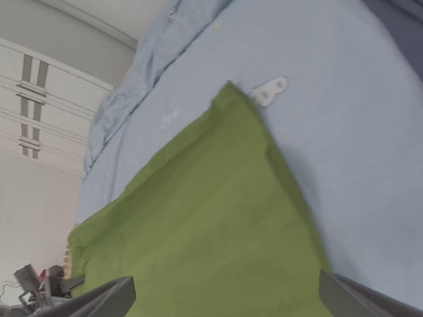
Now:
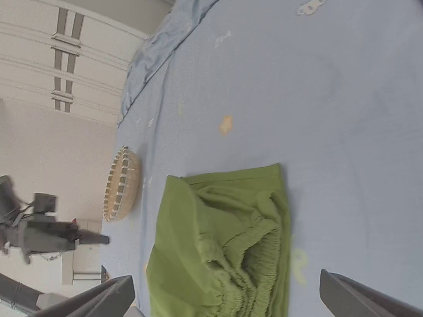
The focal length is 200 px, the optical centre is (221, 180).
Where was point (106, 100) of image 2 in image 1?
[74, 149]
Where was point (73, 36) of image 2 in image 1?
[38, 84]
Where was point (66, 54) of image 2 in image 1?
[31, 102]
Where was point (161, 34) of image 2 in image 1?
[117, 95]
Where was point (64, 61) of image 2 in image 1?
[30, 109]
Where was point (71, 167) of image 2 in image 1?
[38, 215]
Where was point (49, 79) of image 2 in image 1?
[16, 125]
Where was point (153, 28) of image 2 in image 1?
[119, 79]
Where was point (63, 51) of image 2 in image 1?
[29, 99]
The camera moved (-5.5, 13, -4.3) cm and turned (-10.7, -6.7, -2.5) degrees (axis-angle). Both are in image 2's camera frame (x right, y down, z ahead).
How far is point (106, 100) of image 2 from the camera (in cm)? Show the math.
Same point in image 1: (74, 149)
Lens distortion: too large to triangulate
Depth by eye ≈ 185.3 cm
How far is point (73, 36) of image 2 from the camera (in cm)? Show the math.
Same point in image 1: (38, 84)
Lens distortion: too large to triangulate
Depth by eye ≈ 103.0 cm
